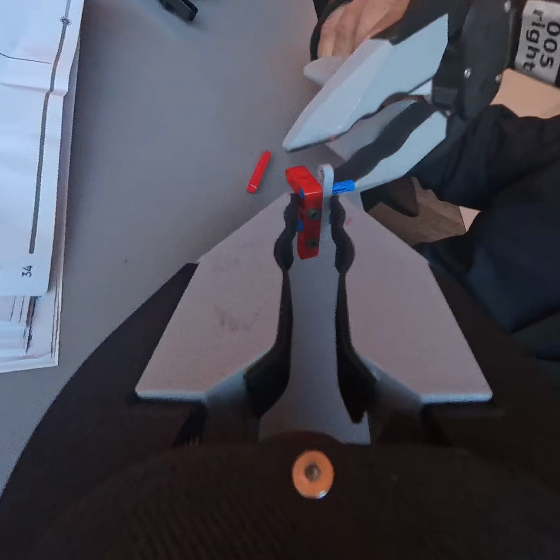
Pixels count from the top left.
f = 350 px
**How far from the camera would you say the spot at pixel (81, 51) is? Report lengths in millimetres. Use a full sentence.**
From the viewpoint of this photo, the spot at pixel (81, 51) is 175 millimetres away.

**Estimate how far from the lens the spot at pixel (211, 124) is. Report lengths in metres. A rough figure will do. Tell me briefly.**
The depth of the spot at pixel (211, 124) is 0.21 metres.

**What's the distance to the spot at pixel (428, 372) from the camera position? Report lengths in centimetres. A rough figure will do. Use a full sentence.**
The spot at pixel (428, 372) appears at a camera distance of 7 centimetres.

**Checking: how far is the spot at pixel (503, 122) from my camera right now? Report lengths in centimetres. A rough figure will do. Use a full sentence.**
The spot at pixel (503, 122) has a depth from the camera of 33 centimetres.

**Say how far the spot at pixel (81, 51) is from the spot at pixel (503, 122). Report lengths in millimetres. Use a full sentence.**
The spot at pixel (81, 51) and the spot at pixel (503, 122) sit about 383 millimetres from each other.

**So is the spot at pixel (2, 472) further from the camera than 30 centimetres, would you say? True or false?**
False.

